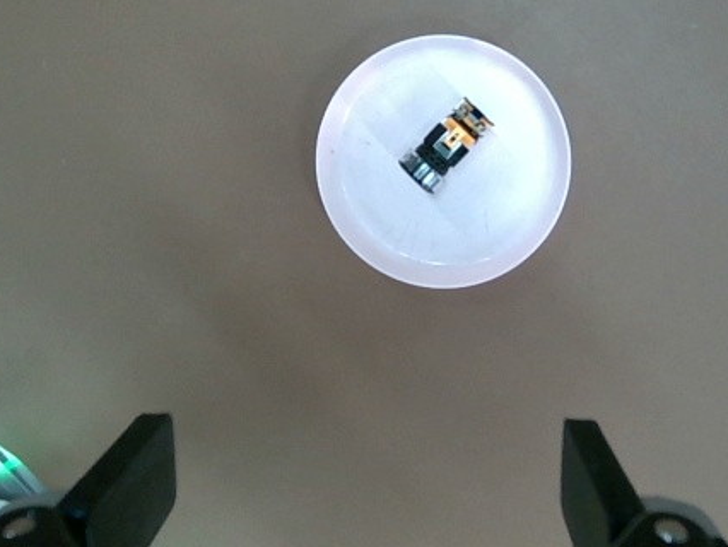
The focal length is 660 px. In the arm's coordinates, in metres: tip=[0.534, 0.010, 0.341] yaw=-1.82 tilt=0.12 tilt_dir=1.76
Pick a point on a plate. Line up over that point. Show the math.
Plate: at (469, 233)
Where the gripper would land: (448, 197)
Gap right in the picture ≈ 0.015 m
Gap up in the picture ≈ -0.027 m
Picture right, in the arm's axes = (cos(yaw), sin(yaw)) = (cos(-1.82), sin(-1.82)) = (-0.247, -0.969)
Picture up, in the arm's axes = (-sin(yaw), cos(yaw)) = (0.969, -0.247)
Move = gap right · picture right + gap up · picture up = 0.015 · (-0.247, -0.969) + (-0.027) · (0.969, -0.247) = (-0.030, -0.008) m
New position = tip + move = (0.534, 0.010) + (-0.030, -0.008) = (0.504, 0.002) m
Distance to move = √((-0.030)² + (-0.008)²) = 0.031 m
Lined up before the move (within 0.02 m)? 0.031 ≥ 0.02, so no
